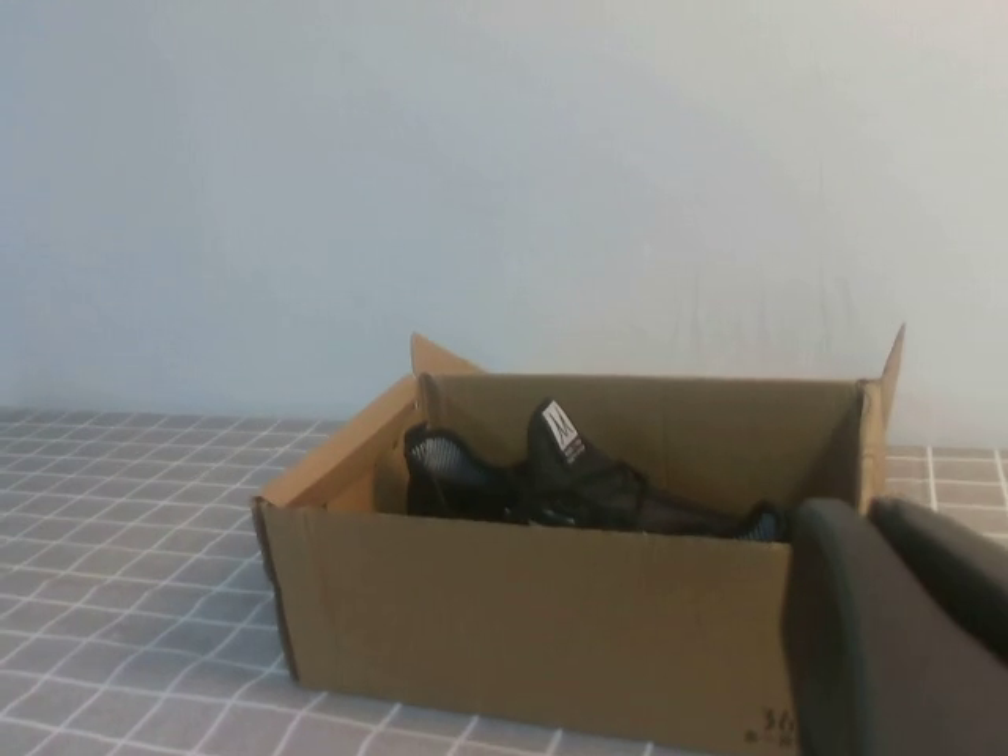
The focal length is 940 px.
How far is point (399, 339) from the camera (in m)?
0.935
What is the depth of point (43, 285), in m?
1.059
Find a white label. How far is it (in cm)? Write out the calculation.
Pixel: (564, 433)
Opposite edges: (549, 405), (569, 442)
Apparent size = √((569 − 549)² + (442 − 405)²) = 42 px
True size ≈ 2.8 cm
Distance = focal length × true size ÷ apparent size = 940 × 2.8 ÷ 42 = 62.7 cm
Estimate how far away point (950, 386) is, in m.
0.768
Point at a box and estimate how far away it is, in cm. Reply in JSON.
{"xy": [638, 637], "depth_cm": 46.8}
